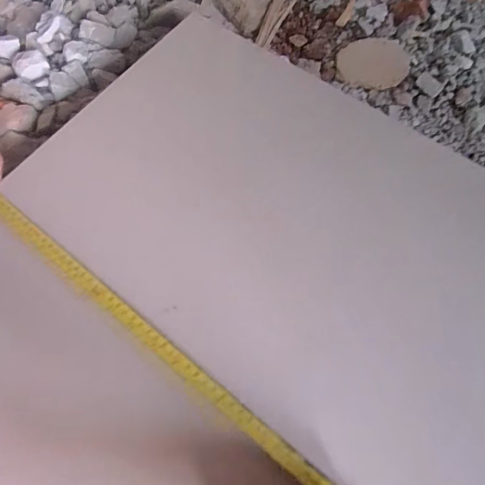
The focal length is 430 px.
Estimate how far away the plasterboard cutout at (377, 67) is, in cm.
62.8
